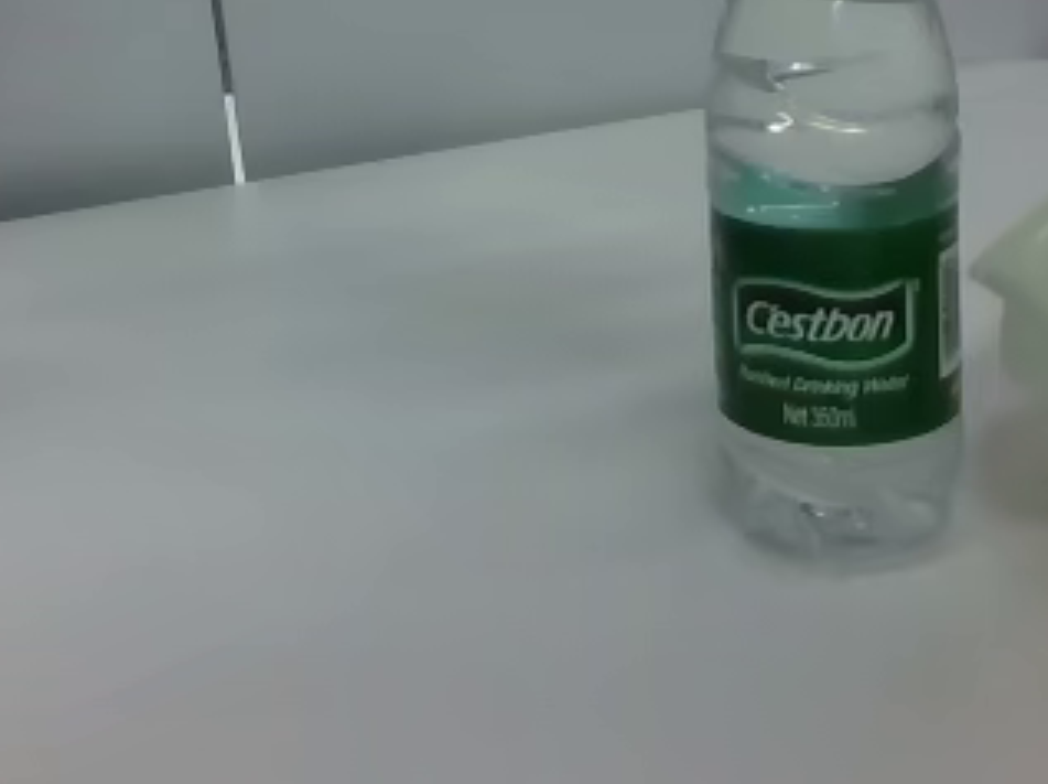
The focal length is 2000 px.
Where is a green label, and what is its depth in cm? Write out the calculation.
Pixel: (838, 322)
Edges: (719, 332), (957, 326)
Size in pixels = sqrt((957 - 719)^2 + (332 - 326)^2) = 238 px
Actual size ≈ 5.5 cm
Depth = focal length * actual size / size in pixels = 2000 * 5.5 / 238 = 46.2 cm
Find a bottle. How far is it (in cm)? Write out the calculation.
Pixel: (831, 117)
Edges: (712, 180), (957, 177)
Size in pixels = sqrt((957 - 712)^2 + (180 - 177)^2) = 245 px
Actual size ≈ 5.6 cm
Depth = focal length * actual size / size in pixels = 2000 * 5.6 / 245 = 45.7 cm
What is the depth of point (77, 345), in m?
0.68
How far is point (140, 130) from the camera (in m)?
0.86
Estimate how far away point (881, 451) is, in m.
0.46
